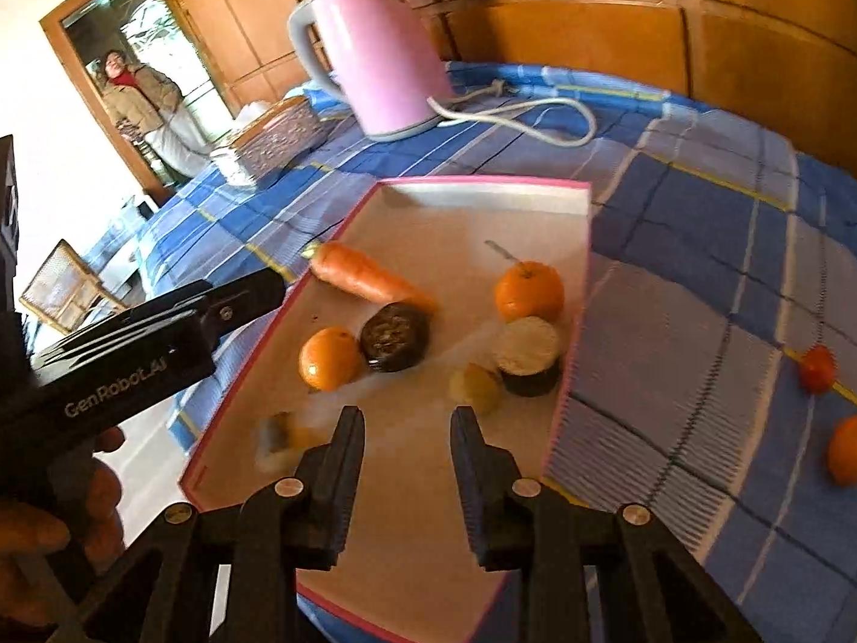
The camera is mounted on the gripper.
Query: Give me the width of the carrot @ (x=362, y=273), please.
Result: 2.5cm
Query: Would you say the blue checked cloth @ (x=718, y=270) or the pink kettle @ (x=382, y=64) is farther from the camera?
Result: The pink kettle
